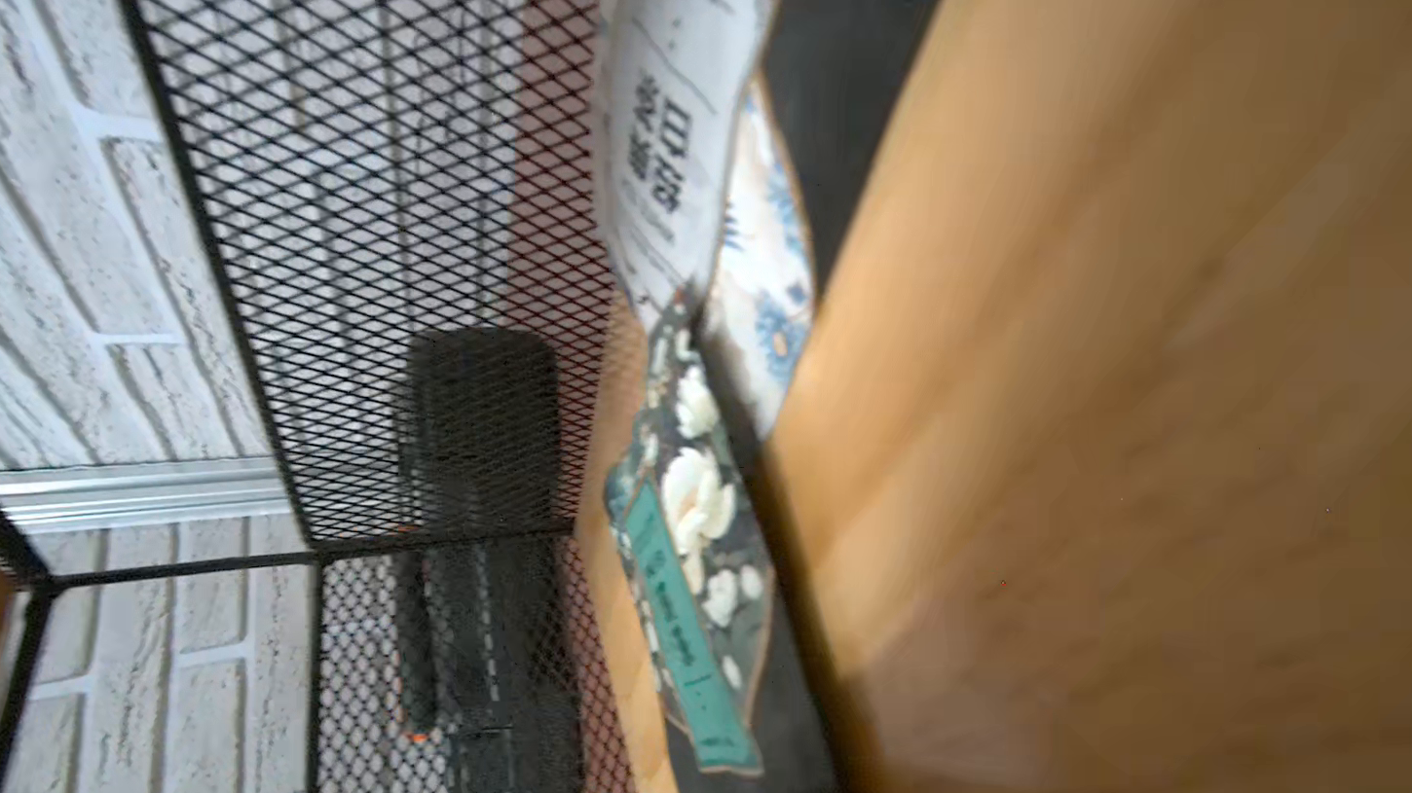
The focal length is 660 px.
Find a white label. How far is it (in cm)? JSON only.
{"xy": [693, 9], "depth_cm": 8.1}
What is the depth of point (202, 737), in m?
0.476
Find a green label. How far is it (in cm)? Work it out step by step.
Location: (720, 735)
Opposite edges: (629, 507), (732, 768)
Size in the image = sqrt((732 - 629)^2 + (768 - 507)^2) = 281 px
Physical size: about 4.6 cm
Depth = focal length * physical size / size in the image = 660 * 4.6 / 281 = 10.8 cm
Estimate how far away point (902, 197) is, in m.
0.062
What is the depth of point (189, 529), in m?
0.541
